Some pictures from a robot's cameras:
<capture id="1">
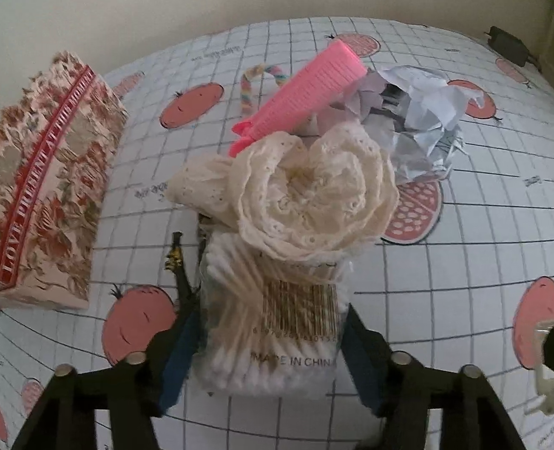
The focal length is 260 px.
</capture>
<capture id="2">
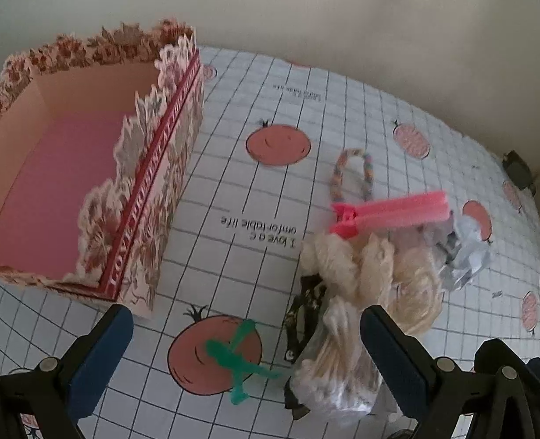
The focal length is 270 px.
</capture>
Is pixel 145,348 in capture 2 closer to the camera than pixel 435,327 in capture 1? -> No.
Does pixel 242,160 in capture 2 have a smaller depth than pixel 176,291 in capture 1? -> No.
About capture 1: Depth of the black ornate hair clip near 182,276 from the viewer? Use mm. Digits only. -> 159
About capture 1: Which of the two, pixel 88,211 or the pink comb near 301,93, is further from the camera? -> pixel 88,211
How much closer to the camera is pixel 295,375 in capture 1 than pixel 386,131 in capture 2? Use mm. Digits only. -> 243
